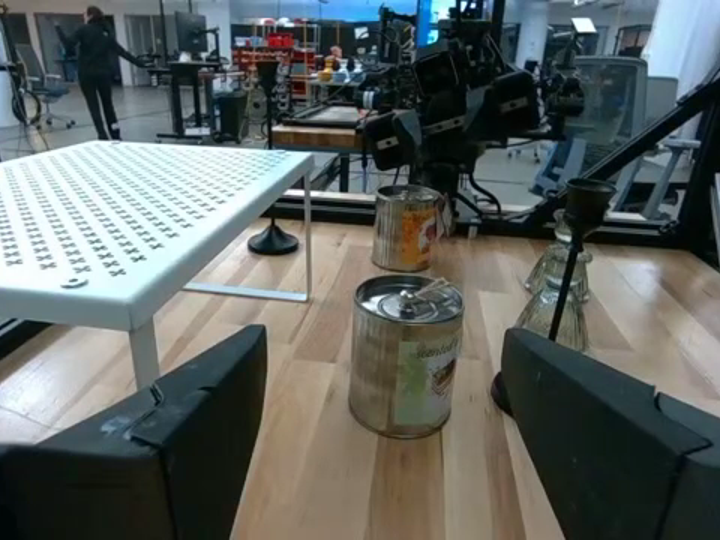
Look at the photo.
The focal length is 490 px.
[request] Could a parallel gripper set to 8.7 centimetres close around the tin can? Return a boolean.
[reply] True
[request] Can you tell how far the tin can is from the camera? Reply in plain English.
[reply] From where the picture was taken, the tin can is about 30.6 centimetres away.
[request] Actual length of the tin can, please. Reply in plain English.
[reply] The longest side of the tin can is approximately 11.2 centimetres.
